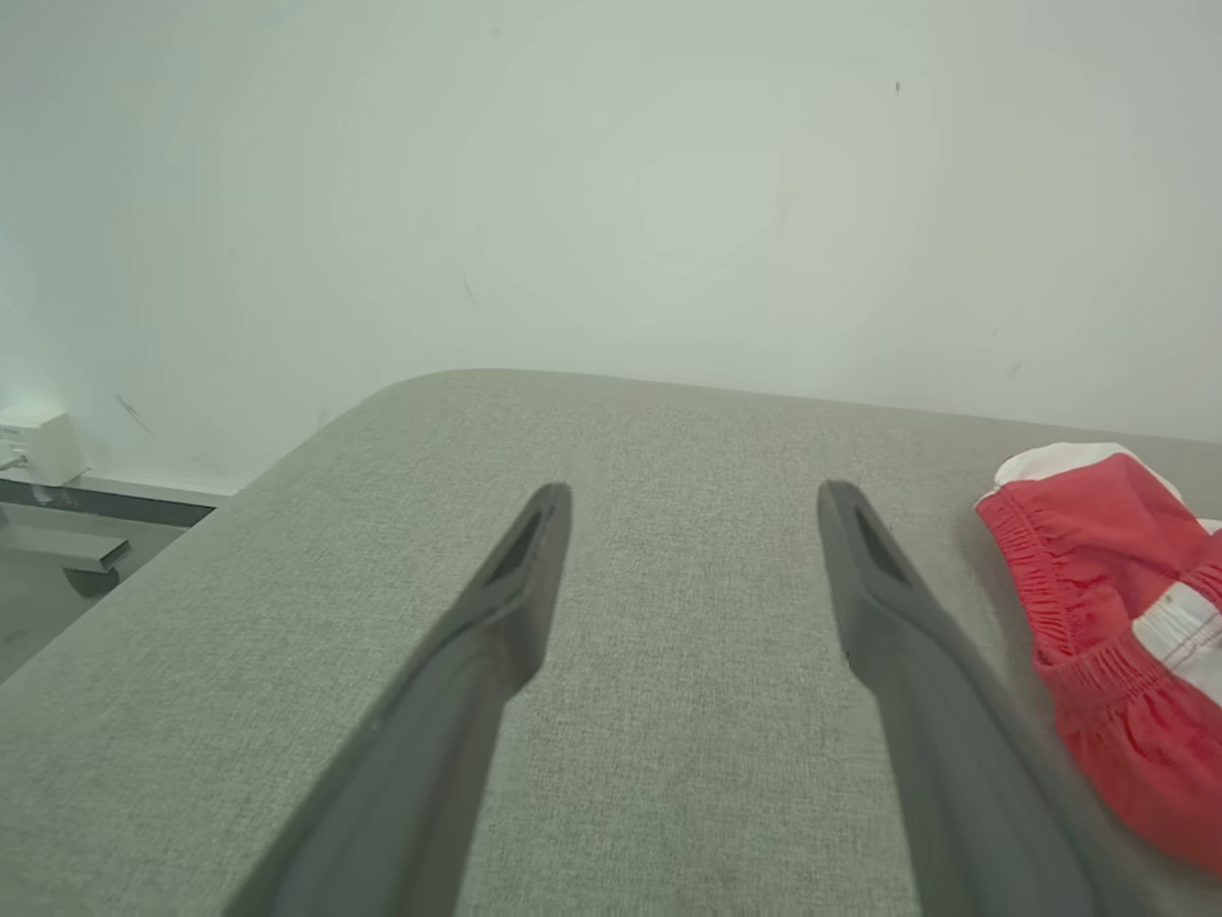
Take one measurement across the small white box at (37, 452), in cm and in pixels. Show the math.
Physical size ~ 10.4 cm
Edges: (20, 406), (49, 484)
Size in the image = sqrt((49 - 20)**2 + (484 - 406)**2) = 83 px
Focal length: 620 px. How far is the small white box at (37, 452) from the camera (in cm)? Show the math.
Depth = focal length * physical size / size in the image = 620 * 10.4 / 83 = 77.7 cm
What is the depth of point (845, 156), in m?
0.569
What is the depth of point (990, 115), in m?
0.544
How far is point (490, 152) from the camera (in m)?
0.587
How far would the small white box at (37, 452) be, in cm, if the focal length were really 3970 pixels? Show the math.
Depth = focal length * physical size / size in the image = 3970 * 10.4 / 83 = 497.4 cm
